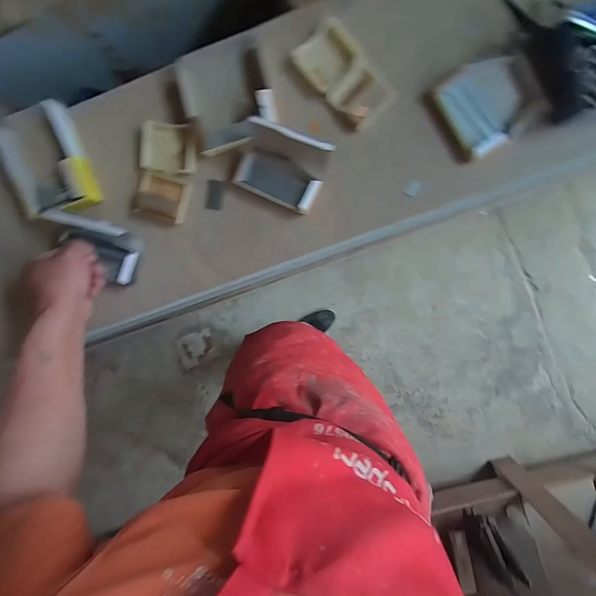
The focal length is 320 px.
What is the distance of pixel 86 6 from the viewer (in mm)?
488

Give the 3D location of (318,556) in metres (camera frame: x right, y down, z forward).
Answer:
(0.013, 0.165, 0.204)

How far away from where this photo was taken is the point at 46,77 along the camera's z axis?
55.5 centimetres

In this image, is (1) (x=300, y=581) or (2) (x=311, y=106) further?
(2) (x=311, y=106)

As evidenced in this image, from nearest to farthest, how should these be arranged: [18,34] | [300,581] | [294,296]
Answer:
1. [300,581]
2. [18,34]
3. [294,296]

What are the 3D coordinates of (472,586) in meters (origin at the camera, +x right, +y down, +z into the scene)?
(0.659, 1.089, 1.205)

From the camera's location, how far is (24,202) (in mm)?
491

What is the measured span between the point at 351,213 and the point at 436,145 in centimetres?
16.5

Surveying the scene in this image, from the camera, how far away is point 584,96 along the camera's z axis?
42.9 cm

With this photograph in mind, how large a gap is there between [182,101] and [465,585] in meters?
1.766

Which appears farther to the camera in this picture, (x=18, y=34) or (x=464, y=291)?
(x=464, y=291)

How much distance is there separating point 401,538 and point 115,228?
506 mm

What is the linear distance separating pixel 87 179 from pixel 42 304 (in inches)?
8.40

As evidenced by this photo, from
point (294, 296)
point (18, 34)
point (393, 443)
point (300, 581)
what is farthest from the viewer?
point (294, 296)

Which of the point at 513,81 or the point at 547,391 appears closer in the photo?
the point at 513,81

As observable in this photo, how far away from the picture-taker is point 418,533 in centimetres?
28.6

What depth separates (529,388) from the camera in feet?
4.472

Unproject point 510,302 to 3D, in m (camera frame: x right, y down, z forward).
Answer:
(0.910, 0.021, 1.370)

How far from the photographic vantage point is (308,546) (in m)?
0.208

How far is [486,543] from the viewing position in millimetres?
1089

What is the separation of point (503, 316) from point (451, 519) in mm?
831

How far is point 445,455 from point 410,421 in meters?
0.221

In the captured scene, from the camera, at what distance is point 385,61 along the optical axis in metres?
0.523
